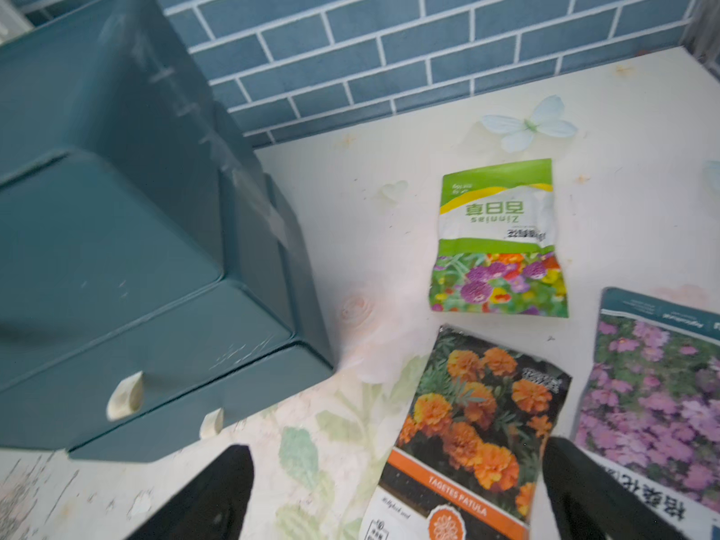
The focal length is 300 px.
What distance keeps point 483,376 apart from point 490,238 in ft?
0.41

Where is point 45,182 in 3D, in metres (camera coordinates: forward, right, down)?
(0.112, -0.103, -0.027)

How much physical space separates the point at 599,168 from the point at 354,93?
13.95 inches

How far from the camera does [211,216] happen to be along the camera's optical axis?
0.17 metres

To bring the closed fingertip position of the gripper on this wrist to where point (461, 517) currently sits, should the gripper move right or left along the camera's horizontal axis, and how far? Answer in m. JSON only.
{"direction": "right", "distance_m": 0.061}

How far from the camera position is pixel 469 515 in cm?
19.9

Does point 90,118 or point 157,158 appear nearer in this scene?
point 90,118

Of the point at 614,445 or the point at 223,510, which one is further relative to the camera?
the point at 614,445

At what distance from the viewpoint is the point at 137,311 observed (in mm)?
163

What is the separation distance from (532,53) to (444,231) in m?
0.32

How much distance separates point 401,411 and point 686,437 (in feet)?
0.63

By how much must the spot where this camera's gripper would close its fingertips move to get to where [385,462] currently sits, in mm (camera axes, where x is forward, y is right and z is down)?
(141, 11, 88)

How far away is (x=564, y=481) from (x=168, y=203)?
171 millimetres

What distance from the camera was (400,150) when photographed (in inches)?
16.67

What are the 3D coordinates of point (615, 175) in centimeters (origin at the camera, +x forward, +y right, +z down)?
(30.3, 27.5, -9.5)

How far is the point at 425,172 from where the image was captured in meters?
0.39

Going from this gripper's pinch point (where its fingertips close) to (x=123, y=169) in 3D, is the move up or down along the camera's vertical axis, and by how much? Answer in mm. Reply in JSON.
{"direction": "up", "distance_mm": 88}

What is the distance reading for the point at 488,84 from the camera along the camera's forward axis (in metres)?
0.46

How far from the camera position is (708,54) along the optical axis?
1.231 feet

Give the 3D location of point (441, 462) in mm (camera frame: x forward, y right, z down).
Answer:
(220, 62, 135)

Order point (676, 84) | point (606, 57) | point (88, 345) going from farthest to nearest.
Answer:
point (606, 57), point (676, 84), point (88, 345)

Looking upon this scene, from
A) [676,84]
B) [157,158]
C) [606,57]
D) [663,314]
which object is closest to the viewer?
[157,158]

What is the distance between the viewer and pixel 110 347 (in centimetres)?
17.7

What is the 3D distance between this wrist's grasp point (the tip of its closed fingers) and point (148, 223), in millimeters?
124

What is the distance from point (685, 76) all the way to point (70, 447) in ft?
2.34

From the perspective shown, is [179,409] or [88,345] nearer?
[88,345]

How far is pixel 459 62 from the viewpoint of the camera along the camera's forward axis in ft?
1.44
